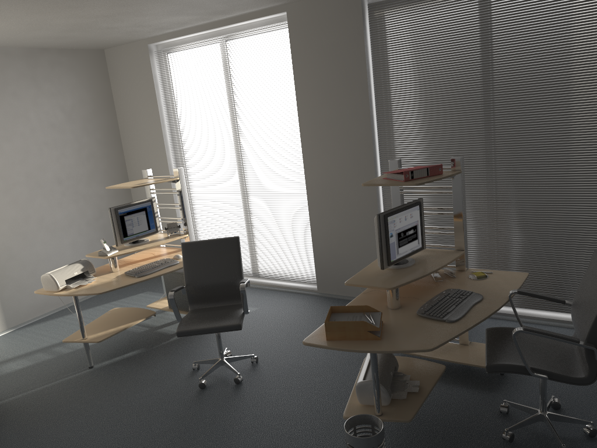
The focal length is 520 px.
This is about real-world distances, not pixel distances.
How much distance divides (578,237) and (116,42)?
17.5 ft

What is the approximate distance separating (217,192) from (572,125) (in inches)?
150

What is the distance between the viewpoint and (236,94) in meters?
5.65

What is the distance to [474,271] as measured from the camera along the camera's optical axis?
3729mm

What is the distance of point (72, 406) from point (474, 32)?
434cm

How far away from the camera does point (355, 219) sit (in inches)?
203

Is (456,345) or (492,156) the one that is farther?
(492,156)

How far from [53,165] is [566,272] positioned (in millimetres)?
5475

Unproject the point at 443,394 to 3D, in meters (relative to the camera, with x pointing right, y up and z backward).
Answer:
(1.00, -1.18, -3.57)

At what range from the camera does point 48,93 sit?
5943 mm

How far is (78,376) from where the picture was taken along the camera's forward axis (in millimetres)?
4442

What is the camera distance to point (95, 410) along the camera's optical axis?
3.87m

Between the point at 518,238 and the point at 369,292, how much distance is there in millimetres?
1662

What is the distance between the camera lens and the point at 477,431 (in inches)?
124

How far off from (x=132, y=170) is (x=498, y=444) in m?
5.46

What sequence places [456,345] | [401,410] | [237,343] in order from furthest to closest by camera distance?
[237,343] > [456,345] > [401,410]

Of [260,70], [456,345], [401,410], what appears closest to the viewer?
[401,410]

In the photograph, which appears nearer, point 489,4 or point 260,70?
point 489,4

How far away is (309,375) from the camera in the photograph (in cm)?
401

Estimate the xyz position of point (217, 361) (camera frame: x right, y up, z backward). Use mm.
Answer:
(-655, -1110, -4164)

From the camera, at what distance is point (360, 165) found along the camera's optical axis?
499 centimetres

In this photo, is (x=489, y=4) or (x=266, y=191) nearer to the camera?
(x=489, y=4)

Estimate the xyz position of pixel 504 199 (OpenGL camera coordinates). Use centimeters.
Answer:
(176, 21, -441)
